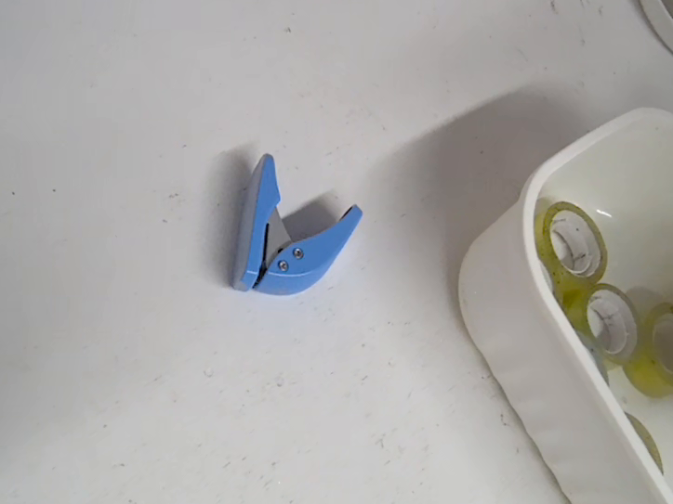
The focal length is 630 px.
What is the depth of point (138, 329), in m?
0.26
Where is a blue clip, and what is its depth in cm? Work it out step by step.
Location: (281, 262)
Edge pixels: (242, 215), (329, 267)
Span in pixels = sqrt((329 - 242)**2 + (267 - 215)**2) = 101 px
True span ~ 4.2 cm
Depth = focal length * true span / span in pixels = 630 * 4.2 / 101 = 26.2 cm
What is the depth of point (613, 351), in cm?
33.0
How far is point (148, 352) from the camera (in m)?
0.25
